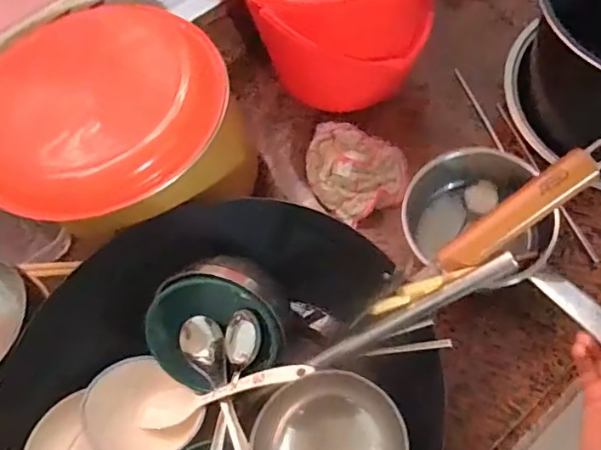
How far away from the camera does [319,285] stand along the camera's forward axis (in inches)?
22.37

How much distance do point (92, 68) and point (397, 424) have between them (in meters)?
0.429

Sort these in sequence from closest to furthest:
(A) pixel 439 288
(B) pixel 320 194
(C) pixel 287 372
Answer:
(A) pixel 439 288 → (C) pixel 287 372 → (B) pixel 320 194

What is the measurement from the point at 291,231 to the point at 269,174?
0.384 feet

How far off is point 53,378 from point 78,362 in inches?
0.86

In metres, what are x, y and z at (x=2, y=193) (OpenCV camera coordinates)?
(-0.240, -0.026, 0.487)

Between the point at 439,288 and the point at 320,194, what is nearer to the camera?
the point at 439,288

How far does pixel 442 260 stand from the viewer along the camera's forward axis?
44.5 cm

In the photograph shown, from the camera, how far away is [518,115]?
549mm

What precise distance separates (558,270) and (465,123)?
0.214 metres

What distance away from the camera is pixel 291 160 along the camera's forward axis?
63.8 cm

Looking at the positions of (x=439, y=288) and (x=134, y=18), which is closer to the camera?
(x=439, y=288)

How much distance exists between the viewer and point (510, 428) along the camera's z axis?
0.471 metres

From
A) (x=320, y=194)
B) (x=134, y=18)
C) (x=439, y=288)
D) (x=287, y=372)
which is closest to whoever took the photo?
(x=439, y=288)

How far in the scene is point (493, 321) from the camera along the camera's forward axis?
1.740 feet

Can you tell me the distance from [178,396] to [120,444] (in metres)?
0.059

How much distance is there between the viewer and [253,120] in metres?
0.661

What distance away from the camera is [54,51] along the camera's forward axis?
0.536 m

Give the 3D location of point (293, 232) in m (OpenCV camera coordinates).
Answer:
(-0.002, 0.007, 0.532)

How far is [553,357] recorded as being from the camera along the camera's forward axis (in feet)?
1.605

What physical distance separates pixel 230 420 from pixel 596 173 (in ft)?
1.265

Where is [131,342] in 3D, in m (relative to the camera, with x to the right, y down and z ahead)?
(-0.154, 0.113, 0.535)

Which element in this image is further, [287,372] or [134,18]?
[134,18]
